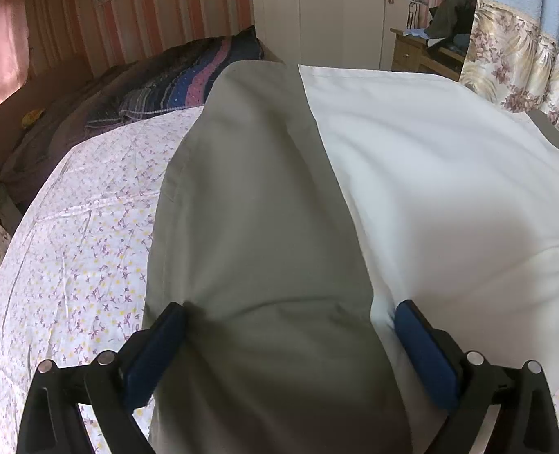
### distance from camera to the spot at pixel (242, 392)? Tell me briefly.
Approximately 3.4 inches.

### Nearer to camera: the spot at pixel (380, 248), or the wooden nightstand at (421, 52)? Answer in a sentence.
The spot at pixel (380, 248) is closest.

### What's the depth to the spot at pixel (438, 62)? Answer in a sentence.
The camera is 40.5 inches from the spot at pixel (438, 62).

### Which is at a greater distance from the camera, the dark striped blanket at (173, 85) or the pink floral sheet at (83, 253)? Tell me briefly.
Farther: the dark striped blanket

